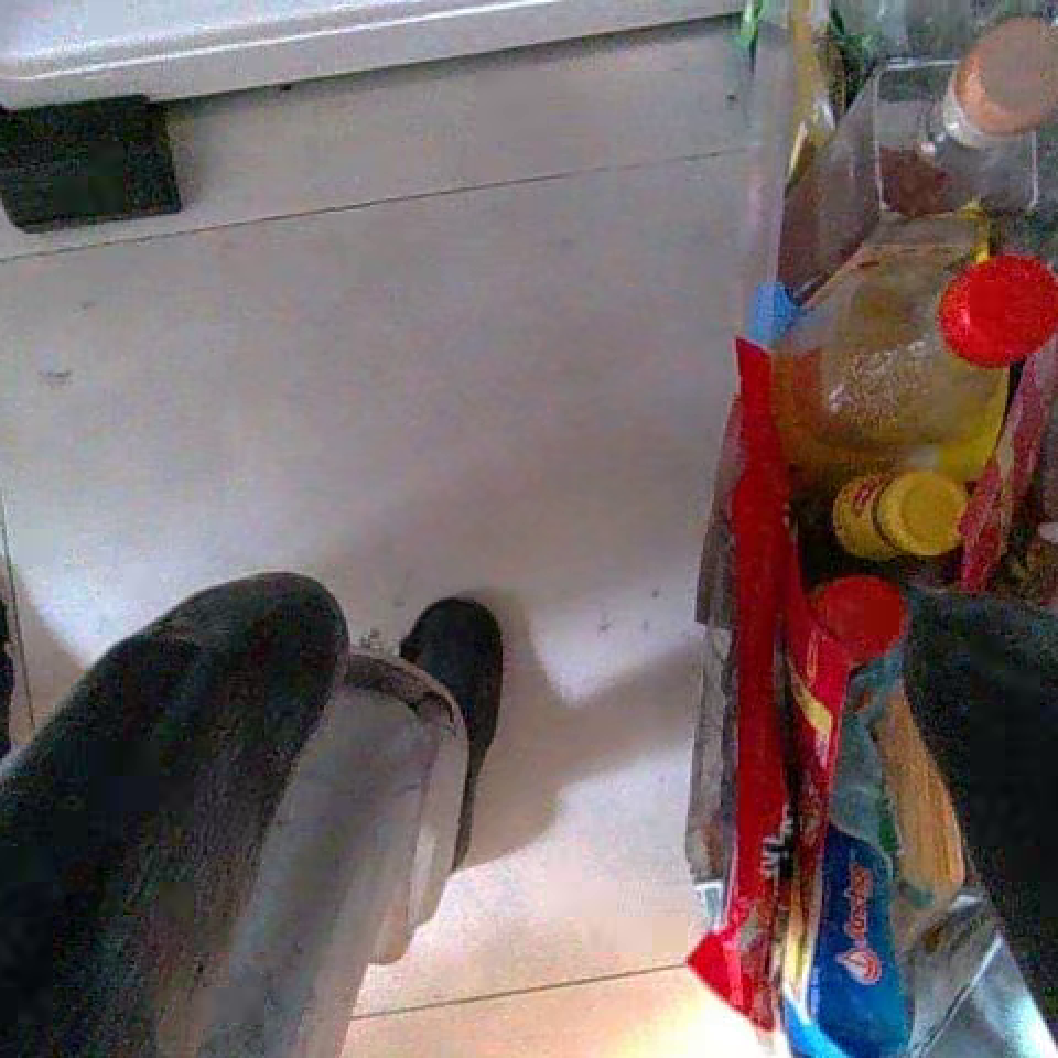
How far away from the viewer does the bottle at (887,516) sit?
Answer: Around 27.6 centimetres
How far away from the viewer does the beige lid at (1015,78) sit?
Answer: Around 22.8 centimetres
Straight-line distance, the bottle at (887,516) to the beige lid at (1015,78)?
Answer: Around 12.3 centimetres
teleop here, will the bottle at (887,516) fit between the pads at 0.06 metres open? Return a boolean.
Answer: True
